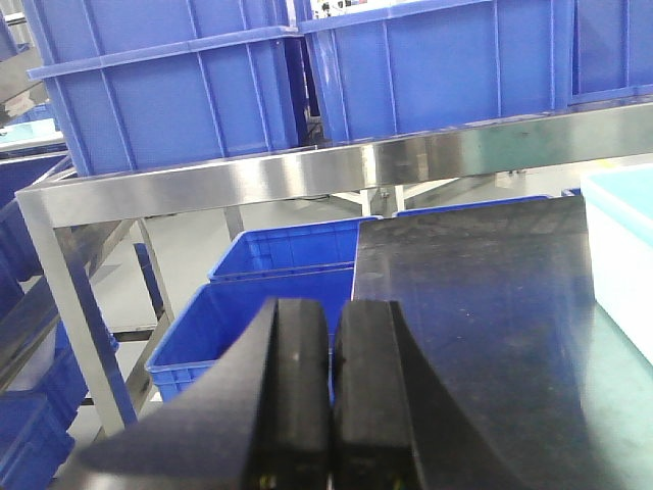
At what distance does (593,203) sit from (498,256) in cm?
15.2

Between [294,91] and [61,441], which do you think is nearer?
[294,91]

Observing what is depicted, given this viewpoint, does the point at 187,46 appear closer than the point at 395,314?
No

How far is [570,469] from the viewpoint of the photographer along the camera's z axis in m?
0.27

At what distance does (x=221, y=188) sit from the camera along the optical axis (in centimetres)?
66.9

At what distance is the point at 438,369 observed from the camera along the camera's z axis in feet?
1.19

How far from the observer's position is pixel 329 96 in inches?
26.68

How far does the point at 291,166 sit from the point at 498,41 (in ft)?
0.99

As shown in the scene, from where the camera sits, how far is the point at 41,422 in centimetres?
111.9

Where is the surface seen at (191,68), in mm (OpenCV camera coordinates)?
(-162, -202, 662)

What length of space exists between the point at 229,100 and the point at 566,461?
555 millimetres

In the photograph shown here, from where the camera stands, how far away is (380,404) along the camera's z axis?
0.08 meters

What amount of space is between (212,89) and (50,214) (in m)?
0.28

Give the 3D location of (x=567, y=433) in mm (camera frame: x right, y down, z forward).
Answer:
(145, 121, 291)

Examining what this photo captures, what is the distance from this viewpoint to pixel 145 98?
0.68 meters

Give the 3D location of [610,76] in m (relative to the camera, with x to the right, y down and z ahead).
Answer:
(0.426, -0.212, 0.732)

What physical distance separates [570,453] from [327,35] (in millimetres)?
534

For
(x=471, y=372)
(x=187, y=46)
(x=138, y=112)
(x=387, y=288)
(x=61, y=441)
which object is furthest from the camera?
(x=61, y=441)

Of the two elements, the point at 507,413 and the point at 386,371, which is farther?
the point at 507,413

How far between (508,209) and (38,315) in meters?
0.91

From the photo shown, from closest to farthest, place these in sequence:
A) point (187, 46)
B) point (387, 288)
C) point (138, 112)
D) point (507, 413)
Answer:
point (507, 413) → point (387, 288) → point (187, 46) → point (138, 112)

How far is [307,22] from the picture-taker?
2.082ft

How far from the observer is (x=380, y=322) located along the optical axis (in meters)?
0.10
